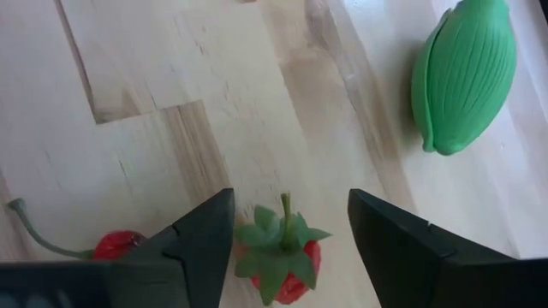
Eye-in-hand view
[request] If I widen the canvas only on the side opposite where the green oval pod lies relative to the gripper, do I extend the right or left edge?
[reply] left
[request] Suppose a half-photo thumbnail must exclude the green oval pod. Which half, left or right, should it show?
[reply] left
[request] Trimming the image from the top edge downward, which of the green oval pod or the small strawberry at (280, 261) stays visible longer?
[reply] the small strawberry
